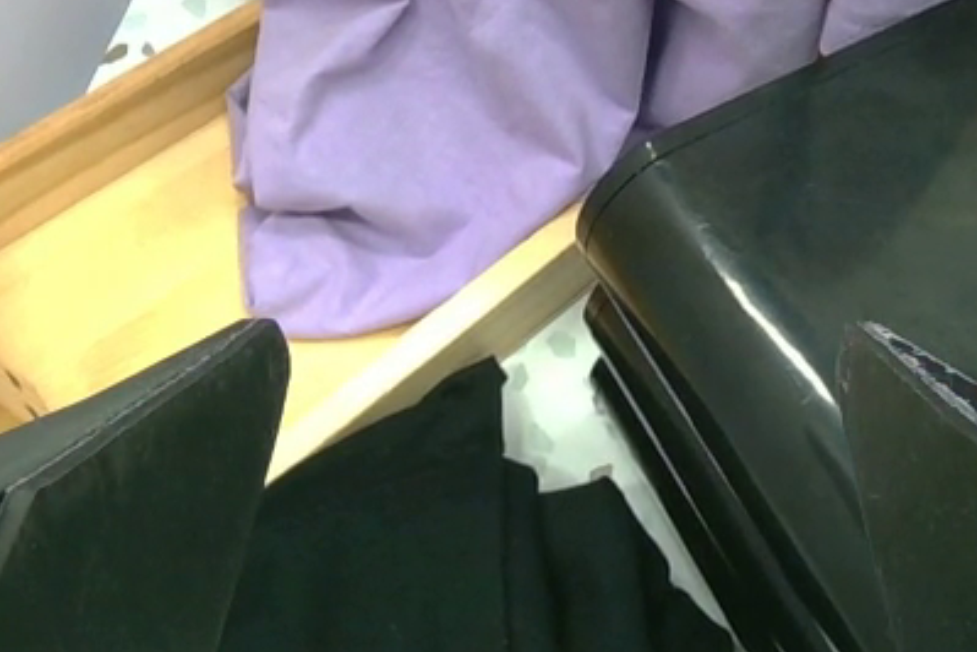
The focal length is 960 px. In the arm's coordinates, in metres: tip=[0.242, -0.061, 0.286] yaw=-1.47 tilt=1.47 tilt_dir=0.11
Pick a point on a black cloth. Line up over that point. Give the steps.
Black cloth: pixel (432, 616)
Going straight down, the gripper lands at: (606, 634)
Offset right in the picture ≈ -0.058 m
Offset up in the picture ≈ 0.004 m
Picture right, in the arm's axes = (cos(yaw), sin(yaw)) = (cos(-1.47), sin(-1.47)) = (0.101, -0.995)
Picture up, in the arm's axes = (-sin(yaw), cos(yaw)) = (0.995, 0.101)
Move = offset right · picture right + offset up · picture up = -0.058 · (0.101, -0.995) + 0.004 · (0.995, 0.101) = (-0.002, 0.058) m
Goal = tip + move = (0.242, -0.061) + (-0.002, 0.058) = (0.240, -0.003) m
Length of the move = √((-0.002)² + 0.058²) = 0.058 m
Lined up before moving (within 0.02 m)? 0.058 ≥ 0.02, so no
